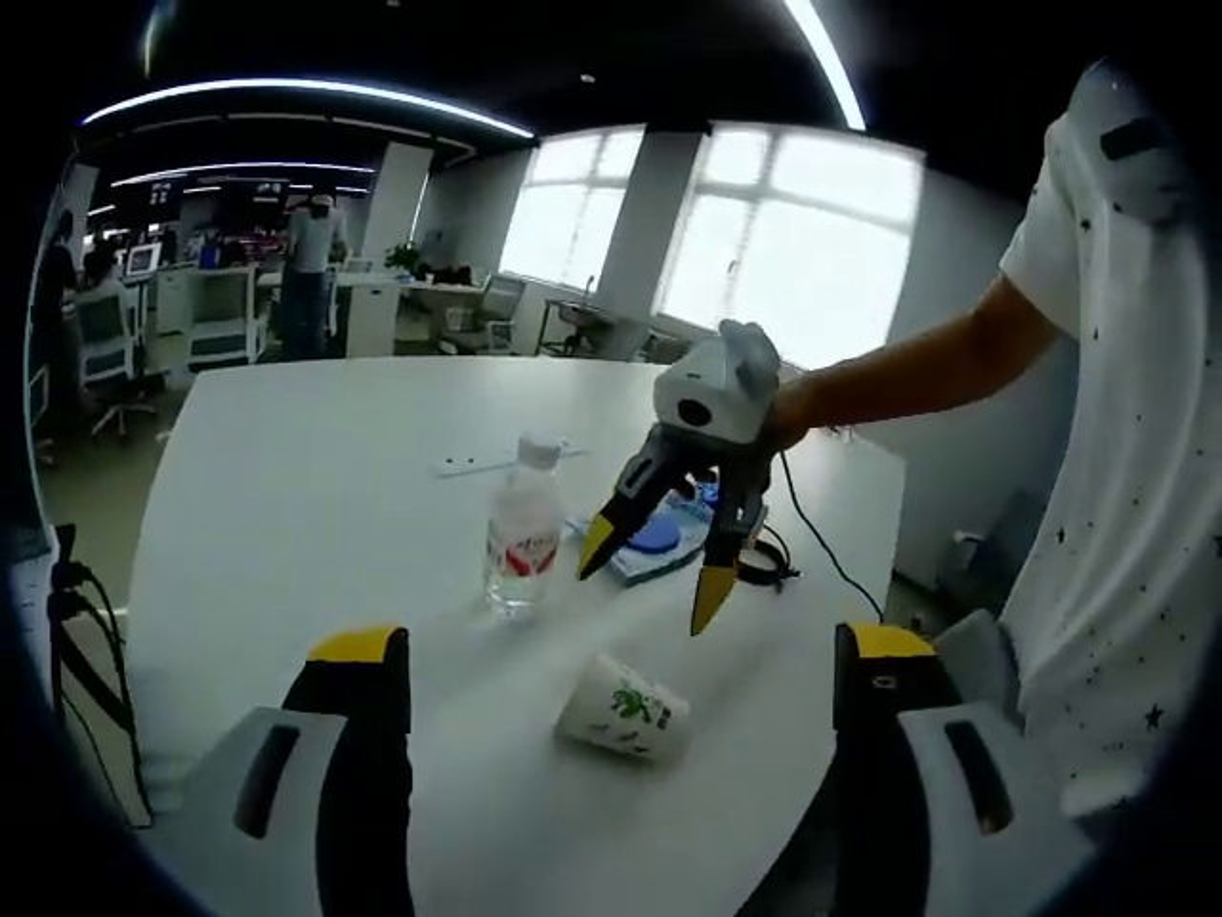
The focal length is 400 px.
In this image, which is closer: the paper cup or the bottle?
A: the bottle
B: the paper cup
B
